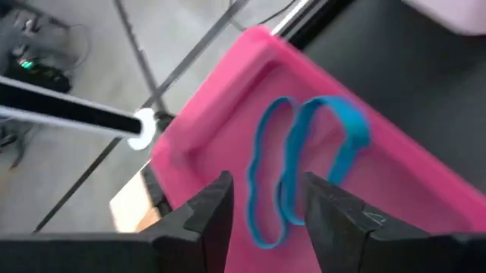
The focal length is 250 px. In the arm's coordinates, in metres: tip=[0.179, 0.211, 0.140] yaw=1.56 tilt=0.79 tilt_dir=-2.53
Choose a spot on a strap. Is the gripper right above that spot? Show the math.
Strap: pixel (351, 118)
Going straight down, the gripper lands at: (335, 194)
Offset right in the image ~ 0.028 m
Offset up in the image ~ 0.049 m
Image right, in the arm's axes = (cos(yaw), sin(yaw)) = (cos(1.56), sin(1.56)) = (0.011, 1.000)
Image up, in the arm's axes = (-sin(yaw), cos(yaw)) = (-1.000, 0.011)
Move = offset right * image right + offset up * image up = 0.028 * (0.011, 1.000) + 0.049 * (-1.000, 0.011) = (-0.049, 0.029) m
New position = tip + move = (0.179, 0.211) + (-0.049, 0.029) = (0.130, 0.240) m
Length of the move = sqrt((-0.049)**2 + 0.029**2) = 0.057 m
Lined up (within 0.02 m)? 0.057 >= 0.02, so no
